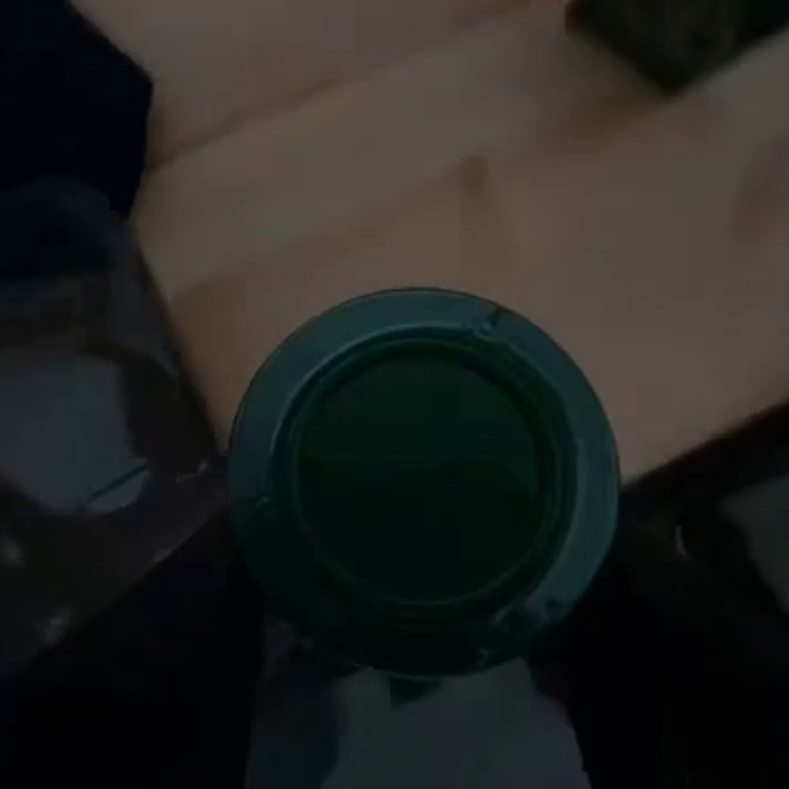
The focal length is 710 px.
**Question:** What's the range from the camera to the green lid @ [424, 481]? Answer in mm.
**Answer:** 81 mm.

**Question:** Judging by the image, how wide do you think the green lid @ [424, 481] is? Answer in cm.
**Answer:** 4.5 cm.

